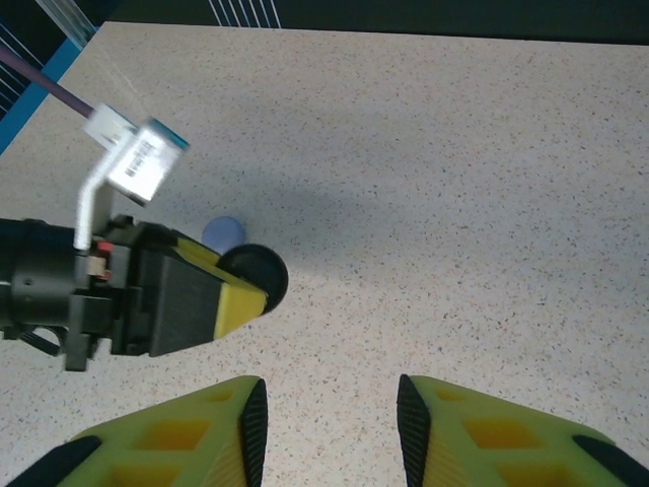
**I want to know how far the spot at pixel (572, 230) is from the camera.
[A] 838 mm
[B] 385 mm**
B

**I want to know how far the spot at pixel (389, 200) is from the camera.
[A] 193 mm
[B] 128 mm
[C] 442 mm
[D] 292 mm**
C

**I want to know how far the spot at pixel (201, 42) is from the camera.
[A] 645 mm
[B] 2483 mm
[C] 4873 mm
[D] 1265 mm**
A

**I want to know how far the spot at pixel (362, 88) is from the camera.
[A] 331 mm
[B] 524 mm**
B

